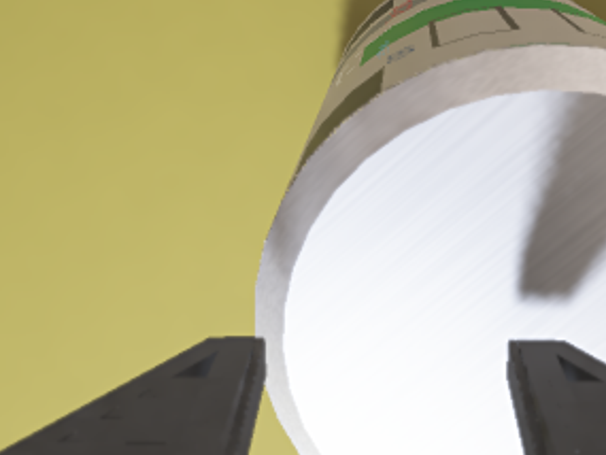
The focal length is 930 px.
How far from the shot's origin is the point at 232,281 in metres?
0.239

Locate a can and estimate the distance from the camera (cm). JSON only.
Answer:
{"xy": [524, 237], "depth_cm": 9.9}

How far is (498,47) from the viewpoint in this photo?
9.7 cm

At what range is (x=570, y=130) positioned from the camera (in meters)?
0.094

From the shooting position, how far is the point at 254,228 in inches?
9.18

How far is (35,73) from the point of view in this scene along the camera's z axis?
226 millimetres
